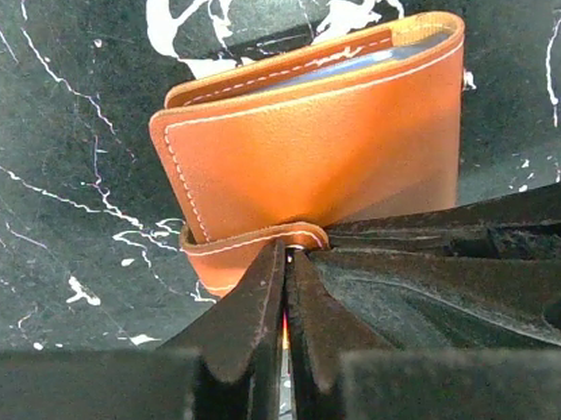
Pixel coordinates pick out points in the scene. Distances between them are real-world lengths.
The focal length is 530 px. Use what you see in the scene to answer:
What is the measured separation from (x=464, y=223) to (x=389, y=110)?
3.1 cm

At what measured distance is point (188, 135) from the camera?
0.120 metres

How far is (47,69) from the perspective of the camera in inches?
4.56

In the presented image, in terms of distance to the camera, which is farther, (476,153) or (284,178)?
(476,153)

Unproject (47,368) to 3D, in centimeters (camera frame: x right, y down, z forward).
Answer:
(-1.5, 1.0, 3.4)

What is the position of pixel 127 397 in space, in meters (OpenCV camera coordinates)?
(-0.009, 0.011, 0.033)

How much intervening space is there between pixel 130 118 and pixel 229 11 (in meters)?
0.036

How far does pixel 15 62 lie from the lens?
11.3 centimetres

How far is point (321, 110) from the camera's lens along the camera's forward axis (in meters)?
0.120

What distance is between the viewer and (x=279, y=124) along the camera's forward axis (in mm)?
121

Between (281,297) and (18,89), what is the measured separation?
0.244 ft

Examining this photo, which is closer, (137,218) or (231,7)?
(231,7)

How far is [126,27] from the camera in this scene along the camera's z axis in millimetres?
113

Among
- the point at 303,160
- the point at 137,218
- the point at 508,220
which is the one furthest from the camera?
the point at 137,218

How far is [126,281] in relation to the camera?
0.171 meters

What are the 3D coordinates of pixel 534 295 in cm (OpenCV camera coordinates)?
(4.2, 1.4, 8.8)

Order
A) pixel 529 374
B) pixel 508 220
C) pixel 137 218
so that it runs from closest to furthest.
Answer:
pixel 529 374
pixel 508 220
pixel 137 218

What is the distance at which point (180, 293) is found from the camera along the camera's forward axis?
7.15 inches

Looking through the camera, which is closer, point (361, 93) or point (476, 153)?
point (361, 93)

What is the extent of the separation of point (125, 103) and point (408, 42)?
0.071m

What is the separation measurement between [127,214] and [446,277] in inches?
3.54

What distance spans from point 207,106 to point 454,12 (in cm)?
6.6

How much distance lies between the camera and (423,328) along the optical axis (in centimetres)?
12.1
